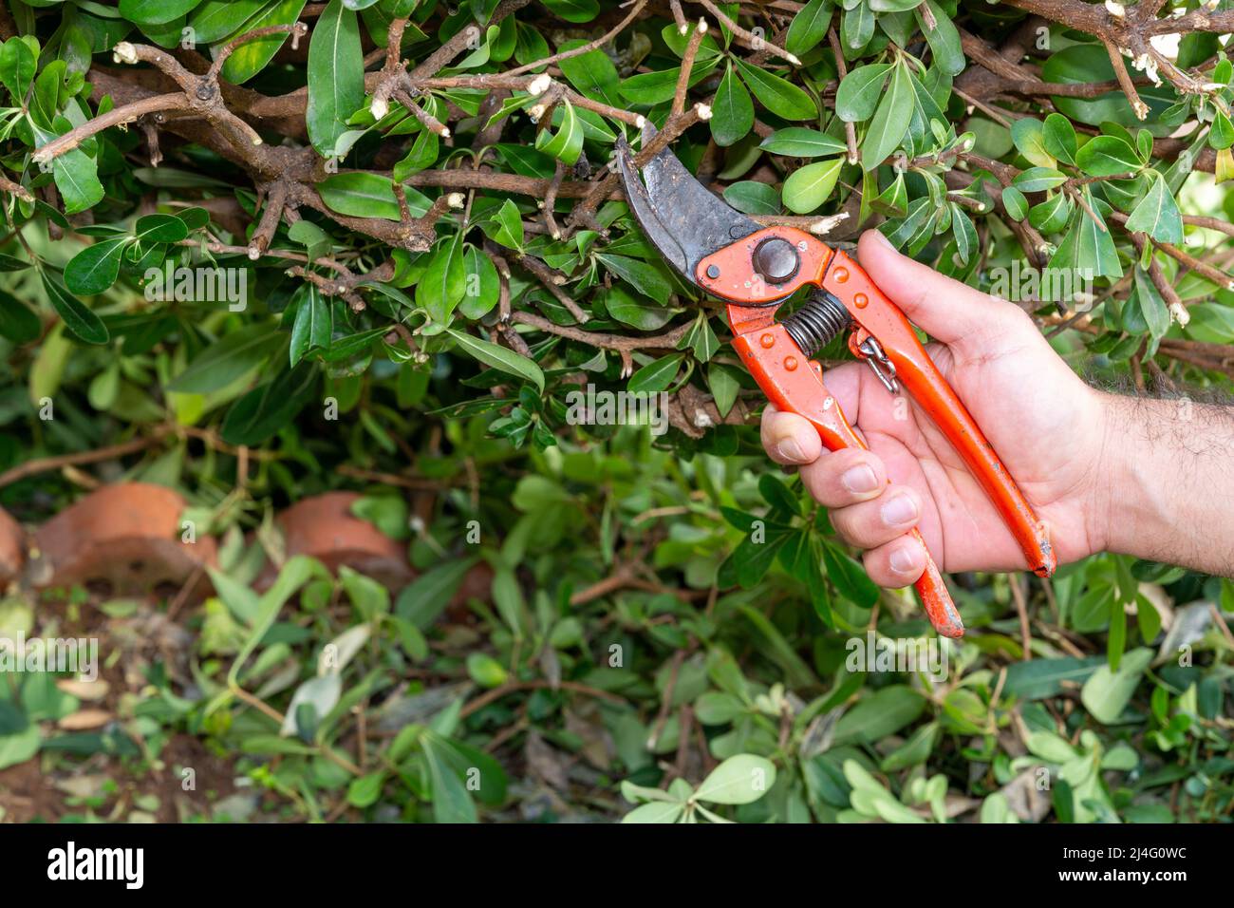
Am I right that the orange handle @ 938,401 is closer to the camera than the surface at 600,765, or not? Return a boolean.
True
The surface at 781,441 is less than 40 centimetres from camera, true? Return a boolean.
False
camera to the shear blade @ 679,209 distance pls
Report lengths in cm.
55.2 centimetres.
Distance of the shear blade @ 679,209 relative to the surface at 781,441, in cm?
8.9 centimetres.
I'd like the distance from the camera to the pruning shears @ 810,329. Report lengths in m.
0.574 metres.
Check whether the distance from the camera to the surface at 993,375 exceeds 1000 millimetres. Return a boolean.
False
